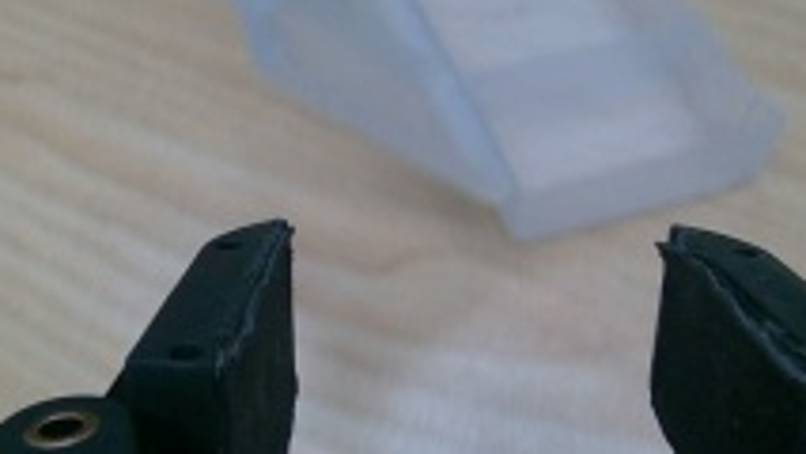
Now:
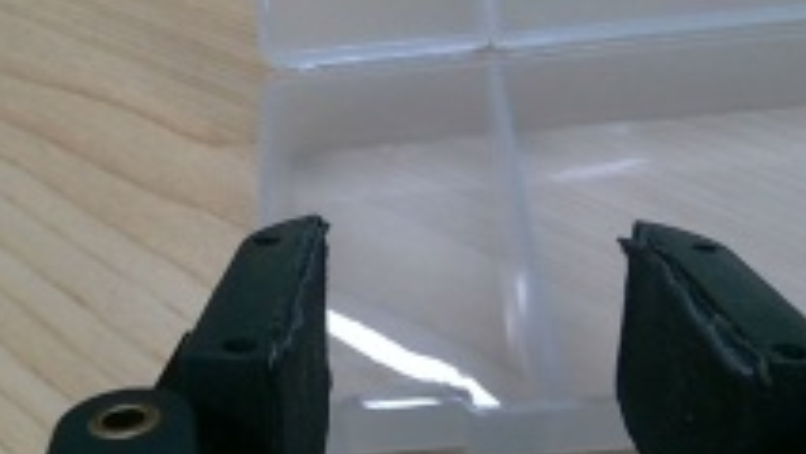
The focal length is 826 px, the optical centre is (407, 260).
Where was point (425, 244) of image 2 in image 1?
[152, 140]
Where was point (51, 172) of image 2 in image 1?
out of view
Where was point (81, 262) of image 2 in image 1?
out of view
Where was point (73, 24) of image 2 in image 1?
out of view
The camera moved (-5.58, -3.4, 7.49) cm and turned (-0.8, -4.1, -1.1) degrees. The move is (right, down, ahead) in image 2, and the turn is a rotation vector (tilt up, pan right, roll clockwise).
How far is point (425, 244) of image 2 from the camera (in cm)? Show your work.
Match in image 1: (152, 140)
Lens distortion: small
Without the rotation = (152, 140) rotated by (0.8, 4.1, 1.1) degrees = (217, 126)
Shift in x = 217 − 425 = -208 px
Pixels from centre = 217 − 407 = -190 px
Depth = (focal length × move right − pixels from centre × move ahead) ÷ shift = (826 × (-5.58) − (-190) × 7.49) ÷ (-208) = (-4609.08 − (-1423.1)) ÷ (-208) = -3185.98 ÷ (-208) = 15.3 cm
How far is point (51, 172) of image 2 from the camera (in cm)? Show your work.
Match in image 1: out of view, so can't triangulate
Depth by eye ≈ 16.8 cm
